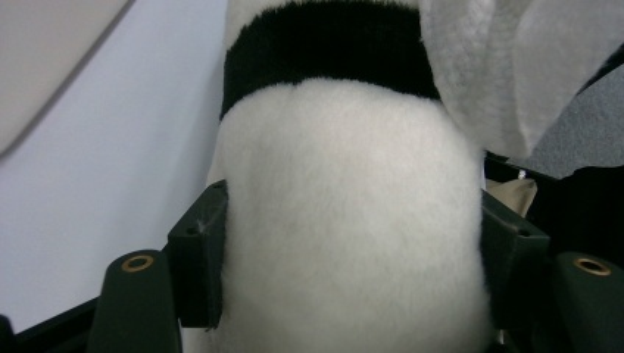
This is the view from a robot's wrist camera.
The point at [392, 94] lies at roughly 8.2 centimeters from the camera.
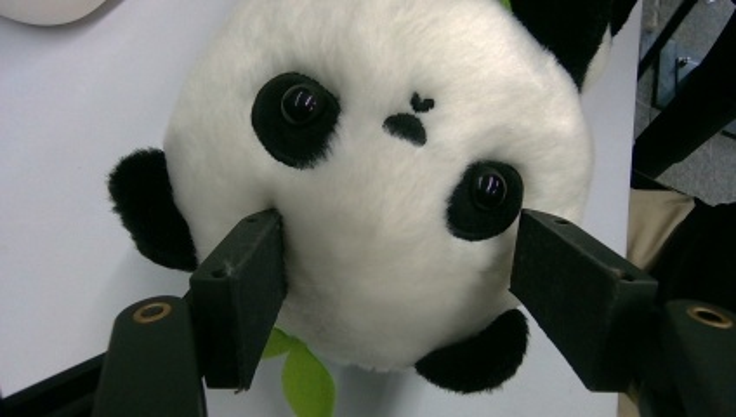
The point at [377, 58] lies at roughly 9.0 centimeters from the camera.
